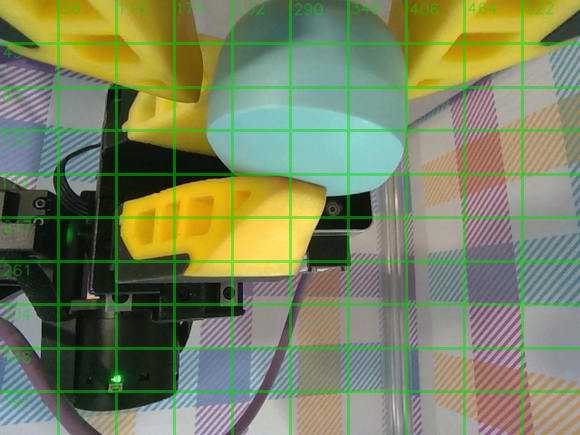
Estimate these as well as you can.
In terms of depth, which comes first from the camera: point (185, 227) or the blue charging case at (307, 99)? The blue charging case at (307, 99)
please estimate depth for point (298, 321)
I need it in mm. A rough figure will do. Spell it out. Six hundred sixty-one millimetres
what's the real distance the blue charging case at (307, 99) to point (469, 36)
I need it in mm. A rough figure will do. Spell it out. Thirty-nine millimetres
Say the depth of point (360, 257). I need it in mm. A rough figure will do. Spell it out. Seven hundred thirty-three millimetres
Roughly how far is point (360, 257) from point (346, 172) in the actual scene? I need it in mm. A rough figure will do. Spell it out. Six hundred seventy-three millimetres
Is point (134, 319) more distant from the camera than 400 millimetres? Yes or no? No
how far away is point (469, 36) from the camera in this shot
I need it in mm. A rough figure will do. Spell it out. Sixty-nine millimetres
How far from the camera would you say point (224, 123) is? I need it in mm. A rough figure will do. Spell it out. Sixty-four millimetres
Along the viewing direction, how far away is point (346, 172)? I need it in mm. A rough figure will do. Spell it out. Seventy-nine millimetres
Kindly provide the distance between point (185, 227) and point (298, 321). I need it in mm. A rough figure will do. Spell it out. Five hundred ninety-nine millimetres
